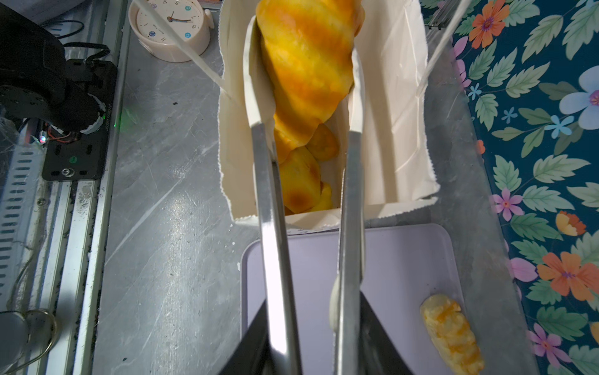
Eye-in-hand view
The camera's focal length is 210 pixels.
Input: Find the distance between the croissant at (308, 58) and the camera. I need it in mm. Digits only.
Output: 113
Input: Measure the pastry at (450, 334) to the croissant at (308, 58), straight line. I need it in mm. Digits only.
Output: 416
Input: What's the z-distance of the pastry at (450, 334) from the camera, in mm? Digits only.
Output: 327
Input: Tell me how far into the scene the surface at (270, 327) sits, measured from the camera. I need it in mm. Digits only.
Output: 68
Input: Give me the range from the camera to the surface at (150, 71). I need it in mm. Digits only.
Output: 388
